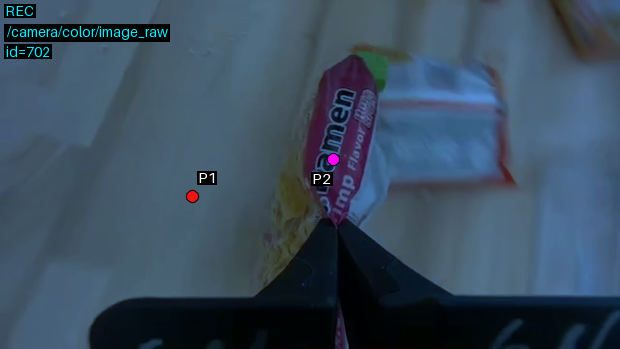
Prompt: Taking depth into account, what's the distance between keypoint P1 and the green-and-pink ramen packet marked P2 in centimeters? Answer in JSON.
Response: {"estimate_cm": 16.2}

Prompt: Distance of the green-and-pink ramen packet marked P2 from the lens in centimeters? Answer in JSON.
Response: {"estimate_cm": 11.2}

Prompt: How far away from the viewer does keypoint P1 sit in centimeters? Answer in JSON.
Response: {"estimate_cm": 24.0}

